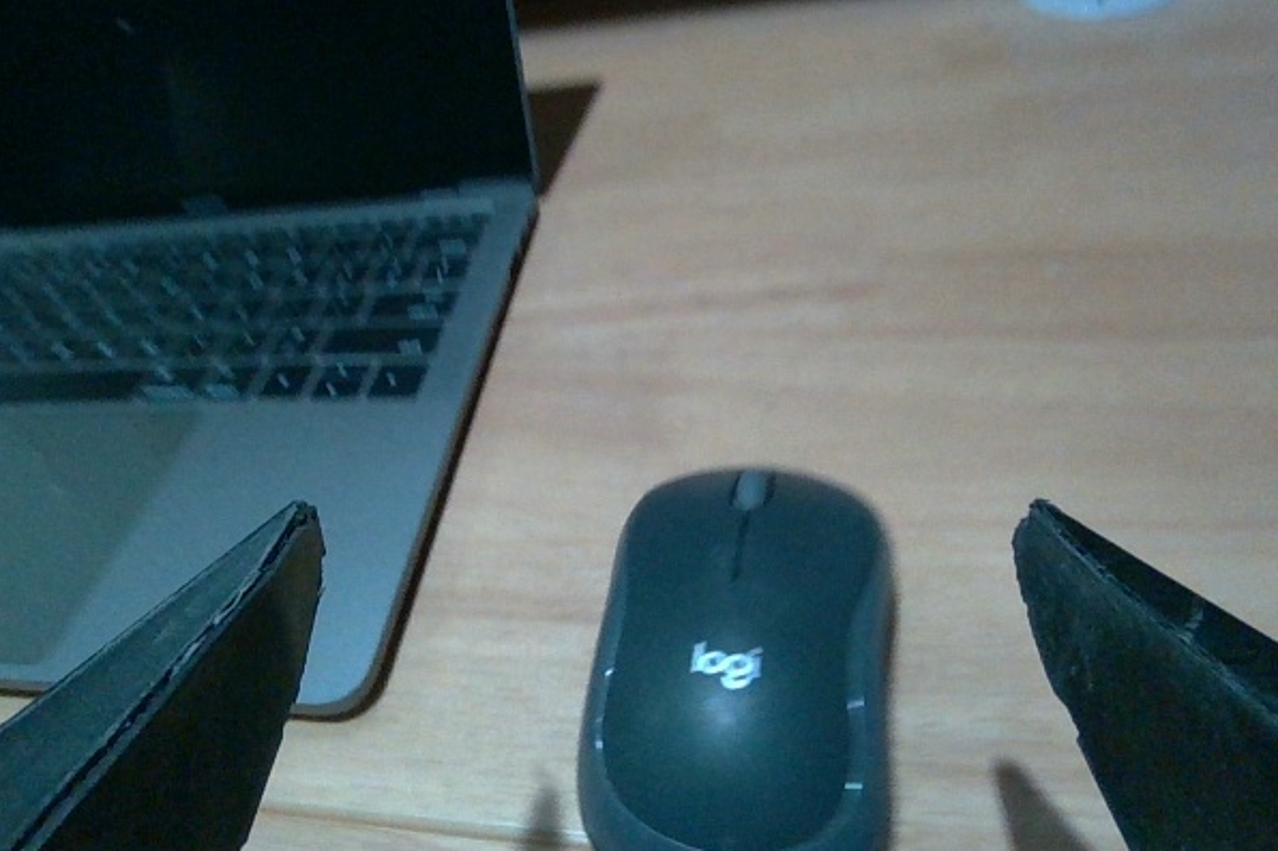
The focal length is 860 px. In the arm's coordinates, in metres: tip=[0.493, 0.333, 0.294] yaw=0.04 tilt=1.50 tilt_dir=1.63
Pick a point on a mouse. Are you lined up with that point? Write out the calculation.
Mouse: pixel (736, 663)
Spot straight below the gripper: (721, 816)
Offset right in the picture ≈ 0.006 m
Offset up in the picture ≈ 0.024 m
Picture right, in the arm's axes = (cos(yaw), sin(yaw)) = (cos(0.04), sin(0.04)) = (0.999, 0.040)
Picture up, in the arm's axes = (-sin(yaw), cos(yaw)) = (-0.040, 0.999)
Move = offset right × picture right + offset up × picture up = 0.006 × (0.999, 0.040) + 0.024 × (-0.040, 0.999) = (0.005, 0.024) m
New position = tip + move = (0.493, 0.333) + (0.005, 0.024) = (0.498, 0.357) m
Distance to move = √(0.005² + 0.024²) = 0.025 m
Lined up (within 0.02 m)? 0.025 ≥ 0.02, so no
